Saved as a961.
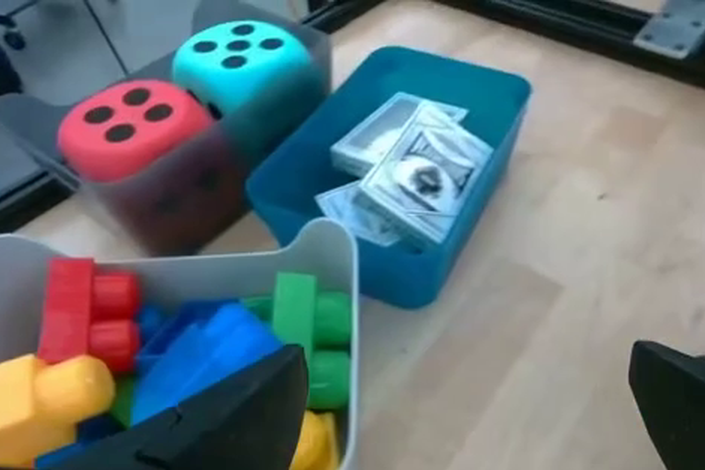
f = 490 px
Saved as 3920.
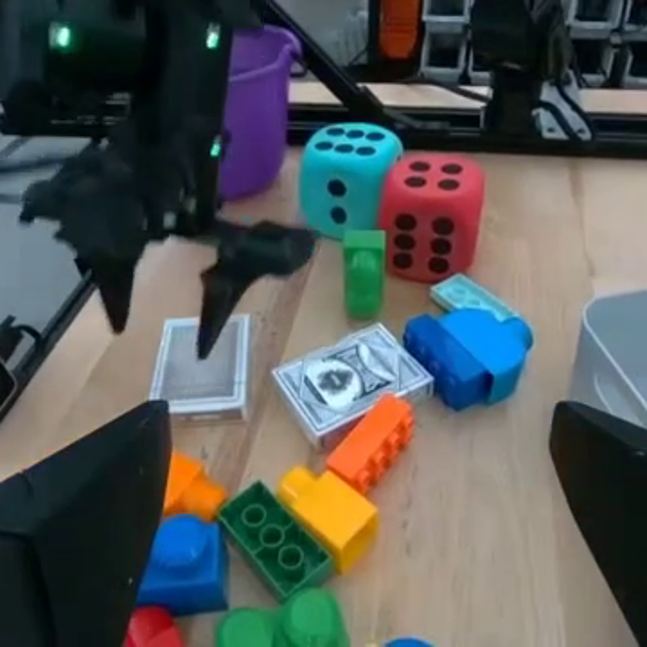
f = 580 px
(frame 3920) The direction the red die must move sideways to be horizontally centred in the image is left.
